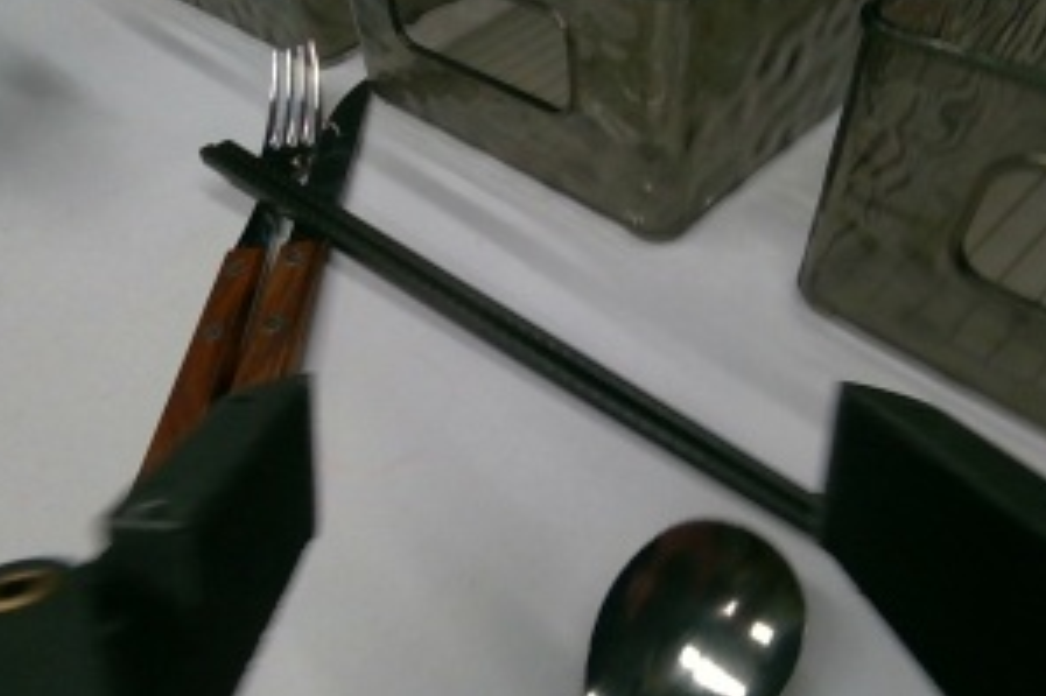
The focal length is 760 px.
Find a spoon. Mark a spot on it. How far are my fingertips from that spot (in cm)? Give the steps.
Where the fingertips would meet: pixel (552, 412), depth ≈ 11.2 cm
Spoon: pixel (694, 638), depth ≈ 14.0 cm
Ahead = object depth - fingertip depth = 14.0 - 11.2 = 2.8 cm
Right of the fingertips ≈ 2.8 cm
Down from the fingertips ≈ 4.3 cm
Total distance = √(ahead² + right² + down²) = √(2.8² + 2.8² + 4.3²) = 5.8 cm
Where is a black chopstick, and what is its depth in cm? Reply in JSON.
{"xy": [505, 344], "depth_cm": 20.5}
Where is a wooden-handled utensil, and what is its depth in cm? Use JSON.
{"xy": [211, 344], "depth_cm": 20.9}
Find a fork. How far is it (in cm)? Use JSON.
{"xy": [292, 96], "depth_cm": 29.3}
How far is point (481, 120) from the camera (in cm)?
25.4
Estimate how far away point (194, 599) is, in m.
0.063
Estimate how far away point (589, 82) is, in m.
0.205
